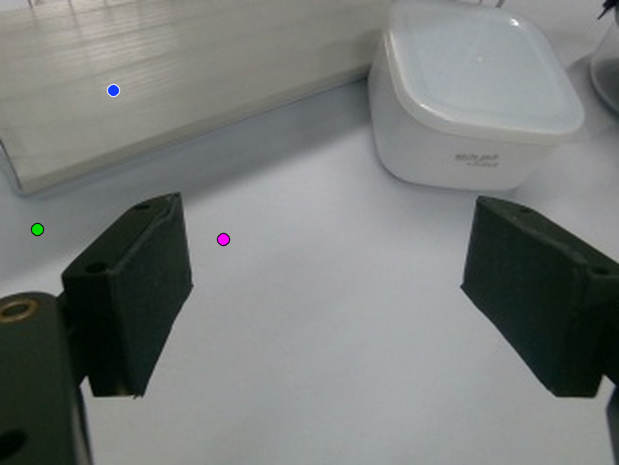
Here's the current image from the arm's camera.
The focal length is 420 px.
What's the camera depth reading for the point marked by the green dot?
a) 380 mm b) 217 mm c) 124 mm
b)
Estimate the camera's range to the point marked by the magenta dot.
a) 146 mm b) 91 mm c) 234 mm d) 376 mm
c)
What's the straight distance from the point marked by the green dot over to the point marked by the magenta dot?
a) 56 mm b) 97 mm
b)
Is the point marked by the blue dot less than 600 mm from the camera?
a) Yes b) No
a)
